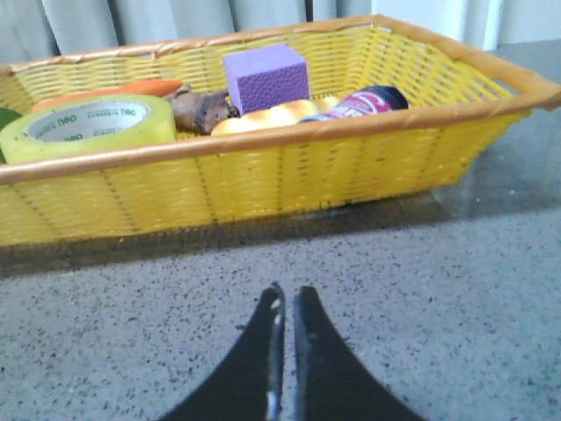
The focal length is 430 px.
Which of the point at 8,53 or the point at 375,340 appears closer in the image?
the point at 375,340

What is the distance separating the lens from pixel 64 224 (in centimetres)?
23.7

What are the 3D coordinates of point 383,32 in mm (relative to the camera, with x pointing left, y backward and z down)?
(-94, -408, -160)

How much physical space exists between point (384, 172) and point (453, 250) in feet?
0.182

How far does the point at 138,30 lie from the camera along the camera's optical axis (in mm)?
599

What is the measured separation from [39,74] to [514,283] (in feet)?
1.494

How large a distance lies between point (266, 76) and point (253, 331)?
0.913 feet

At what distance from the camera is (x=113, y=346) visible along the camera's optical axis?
19.4cm

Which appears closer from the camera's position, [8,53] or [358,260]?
[358,260]

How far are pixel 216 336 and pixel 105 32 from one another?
526 mm

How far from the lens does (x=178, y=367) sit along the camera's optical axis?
18.1 cm

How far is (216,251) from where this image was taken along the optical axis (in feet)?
0.813

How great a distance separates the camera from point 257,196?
9.34 inches

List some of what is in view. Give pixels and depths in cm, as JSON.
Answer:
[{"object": "purple block", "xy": [266, 77], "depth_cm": 33.8}, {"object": "yellow basket", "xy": [288, 166], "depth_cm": 21.8}, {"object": "dark tube", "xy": [367, 102], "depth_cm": 27.5}]

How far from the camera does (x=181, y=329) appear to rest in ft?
0.653

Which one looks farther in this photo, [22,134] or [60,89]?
[60,89]

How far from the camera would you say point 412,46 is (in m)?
0.350

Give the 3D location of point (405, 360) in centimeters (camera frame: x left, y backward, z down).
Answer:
(-4.9, -17.5, 6.5)
